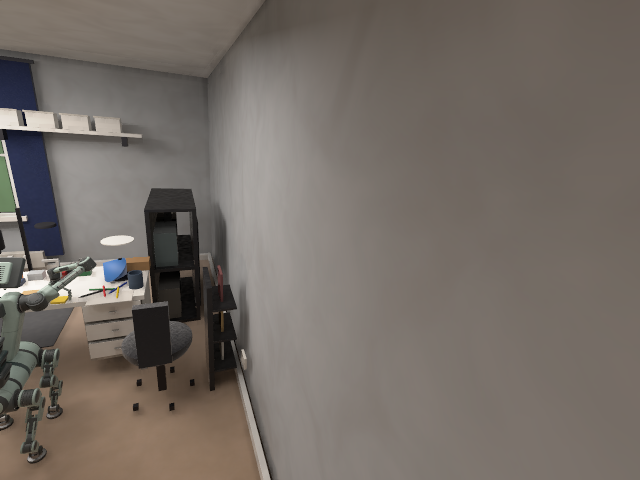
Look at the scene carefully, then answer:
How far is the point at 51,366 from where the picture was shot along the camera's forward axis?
2.165 meters

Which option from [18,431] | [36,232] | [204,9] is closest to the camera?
[204,9]

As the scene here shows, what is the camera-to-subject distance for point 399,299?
2.379 ft

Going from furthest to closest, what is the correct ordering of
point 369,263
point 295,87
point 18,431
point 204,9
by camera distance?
point 18,431 → point 204,9 → point 295,87 → point 369,263

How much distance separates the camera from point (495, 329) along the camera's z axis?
503 mm

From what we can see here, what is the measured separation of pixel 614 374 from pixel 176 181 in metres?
5.157

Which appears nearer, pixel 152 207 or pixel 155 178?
pixel 152 207

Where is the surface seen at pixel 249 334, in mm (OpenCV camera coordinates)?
(-552, 740, 2503)

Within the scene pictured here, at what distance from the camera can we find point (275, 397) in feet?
6.031

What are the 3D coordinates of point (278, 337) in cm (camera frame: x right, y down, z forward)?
(-22.2, 52.1, 170.8)

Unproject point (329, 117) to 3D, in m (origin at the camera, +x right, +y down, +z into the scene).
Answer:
(0.030, -0.385, 1.005)

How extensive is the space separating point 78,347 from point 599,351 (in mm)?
3805

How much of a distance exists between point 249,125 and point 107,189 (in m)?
3.440

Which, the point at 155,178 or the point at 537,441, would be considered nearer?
the point at 537,441

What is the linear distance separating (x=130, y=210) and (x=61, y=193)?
0.816 meters

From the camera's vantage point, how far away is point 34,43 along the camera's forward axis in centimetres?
315.0

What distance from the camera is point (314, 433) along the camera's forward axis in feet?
4.195

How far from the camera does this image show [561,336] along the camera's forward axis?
41.5 centimetres

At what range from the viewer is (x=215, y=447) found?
2.188 metres

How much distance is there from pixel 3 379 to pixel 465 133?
2510 mm

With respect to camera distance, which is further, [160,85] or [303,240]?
[160,85]

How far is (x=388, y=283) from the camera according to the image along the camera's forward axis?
761 millimetres

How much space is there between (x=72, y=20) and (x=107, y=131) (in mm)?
1939
